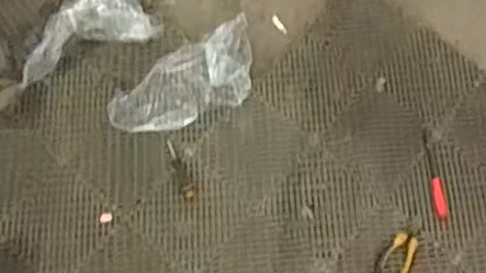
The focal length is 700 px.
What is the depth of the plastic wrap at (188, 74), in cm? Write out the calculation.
Opposite edges: (111, 126), (251, 49)
True size ≈ 37.6 cm
Size in the image = √((251 - 111)² + (126 - 49)²) = 160 px
Depth = focal length · true size / size in the image = 700 · 37.6 / 160 = 164.5 cm
